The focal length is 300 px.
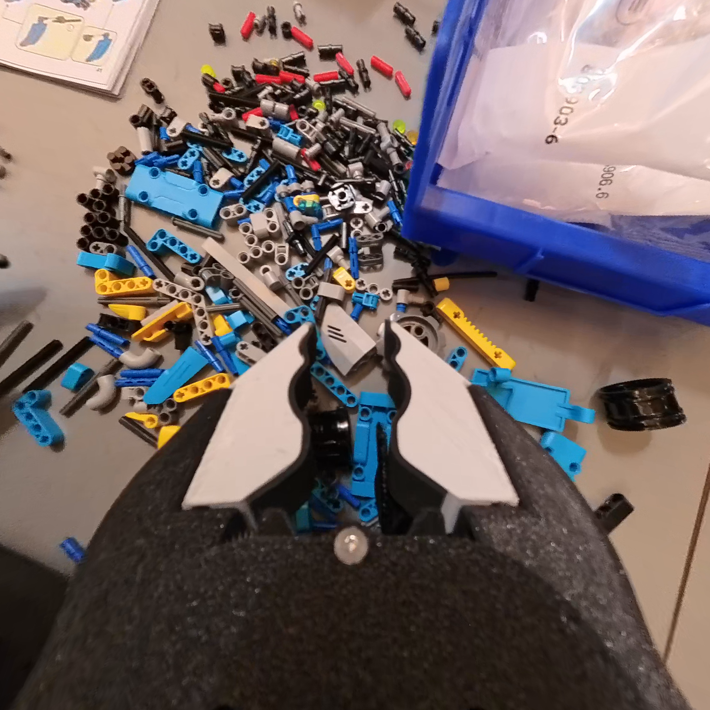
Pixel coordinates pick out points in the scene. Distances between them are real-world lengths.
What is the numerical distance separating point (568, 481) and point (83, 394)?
229 mm

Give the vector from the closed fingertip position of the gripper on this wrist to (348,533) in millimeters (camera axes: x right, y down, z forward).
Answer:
(0, 48, -98)

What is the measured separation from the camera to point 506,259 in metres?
0.15

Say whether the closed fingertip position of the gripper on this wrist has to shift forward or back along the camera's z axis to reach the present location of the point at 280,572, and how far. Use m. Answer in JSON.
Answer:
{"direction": "back", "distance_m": 0.104}

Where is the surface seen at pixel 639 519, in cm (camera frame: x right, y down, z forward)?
(16.0, 9.2, 16.8)

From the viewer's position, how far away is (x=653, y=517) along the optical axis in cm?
16.8

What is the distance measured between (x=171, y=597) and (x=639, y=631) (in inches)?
2.80

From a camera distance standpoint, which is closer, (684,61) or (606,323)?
(684,61)

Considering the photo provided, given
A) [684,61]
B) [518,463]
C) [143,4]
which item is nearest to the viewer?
[518,463]

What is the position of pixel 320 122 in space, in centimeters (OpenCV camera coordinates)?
(-2.2, -14.4, 18.5)

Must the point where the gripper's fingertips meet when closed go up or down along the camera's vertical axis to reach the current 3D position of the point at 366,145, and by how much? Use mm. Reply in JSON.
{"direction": "up", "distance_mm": 115}

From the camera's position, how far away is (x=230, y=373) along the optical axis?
0.17m

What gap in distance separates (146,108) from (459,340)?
0.789ft

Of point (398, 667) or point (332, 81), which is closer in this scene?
point (398, 667)

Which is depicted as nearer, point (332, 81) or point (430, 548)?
point (430, 548)

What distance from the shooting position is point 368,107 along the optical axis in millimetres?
193

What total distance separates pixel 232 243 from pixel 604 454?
253 mm

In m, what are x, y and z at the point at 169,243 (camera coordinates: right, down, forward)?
(-0.110, -0.067, 0.178)

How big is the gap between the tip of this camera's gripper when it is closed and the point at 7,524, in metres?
0.22

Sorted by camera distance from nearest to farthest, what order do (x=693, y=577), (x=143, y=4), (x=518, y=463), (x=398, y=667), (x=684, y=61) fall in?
1. (x=398, y=667)
2. (x=518, y=463)
3. (x=684, y=61)
4. (x=693, y=577)
5. (x=143, y=4)

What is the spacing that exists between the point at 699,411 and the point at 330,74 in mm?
303

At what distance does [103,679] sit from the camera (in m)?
0.04

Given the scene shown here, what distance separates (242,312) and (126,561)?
0.460 ft

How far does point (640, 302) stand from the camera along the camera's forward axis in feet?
0.48

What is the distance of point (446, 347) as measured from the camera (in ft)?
0.58

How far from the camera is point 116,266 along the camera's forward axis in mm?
169

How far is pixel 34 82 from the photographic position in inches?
7.64
